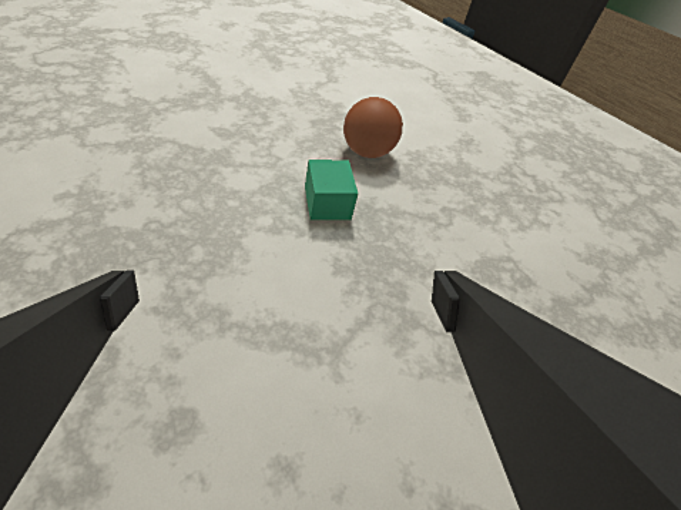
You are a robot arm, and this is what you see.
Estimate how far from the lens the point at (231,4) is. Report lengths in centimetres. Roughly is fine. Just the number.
49
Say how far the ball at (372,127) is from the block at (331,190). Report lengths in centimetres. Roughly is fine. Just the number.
7
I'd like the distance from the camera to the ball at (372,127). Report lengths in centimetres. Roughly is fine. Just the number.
30
